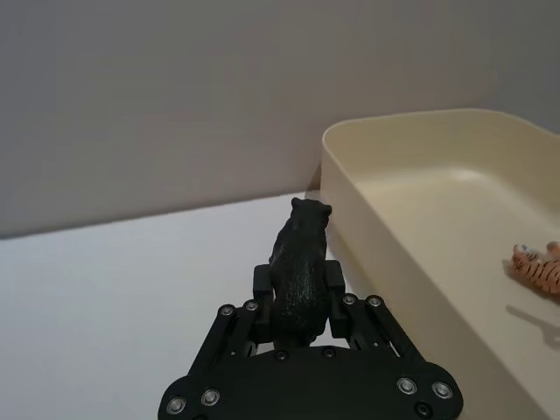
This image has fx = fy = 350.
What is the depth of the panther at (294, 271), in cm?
16.2
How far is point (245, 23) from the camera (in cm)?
26.5
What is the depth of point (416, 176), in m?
0.40
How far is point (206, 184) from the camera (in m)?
0.34
